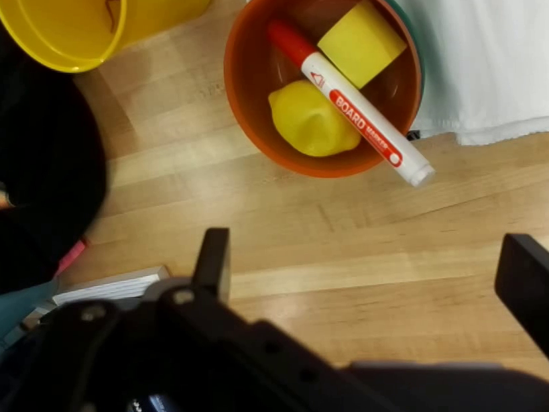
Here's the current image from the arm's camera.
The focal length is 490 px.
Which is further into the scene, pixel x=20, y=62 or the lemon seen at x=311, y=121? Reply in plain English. Pixel x=20, y=62 is the farther one.
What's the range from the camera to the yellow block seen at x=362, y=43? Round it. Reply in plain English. It's 27 centimeters away.
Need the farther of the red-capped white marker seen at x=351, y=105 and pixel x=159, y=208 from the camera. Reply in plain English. Pixel x=159, y=208, it's more distant.
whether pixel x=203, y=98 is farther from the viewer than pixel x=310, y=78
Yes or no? yes
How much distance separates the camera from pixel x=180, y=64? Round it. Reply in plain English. Looks like 38 centimeters.
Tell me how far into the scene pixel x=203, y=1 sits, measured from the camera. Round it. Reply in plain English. Somewhere near 34 centimeters.
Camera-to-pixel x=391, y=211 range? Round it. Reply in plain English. Pixel x=391, y=211 sits about 37 centimeters away.
